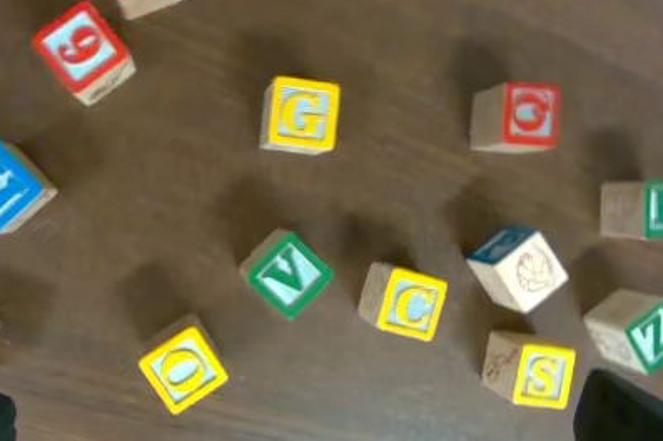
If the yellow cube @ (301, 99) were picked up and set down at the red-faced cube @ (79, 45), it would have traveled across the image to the left.
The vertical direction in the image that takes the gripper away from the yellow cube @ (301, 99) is down.
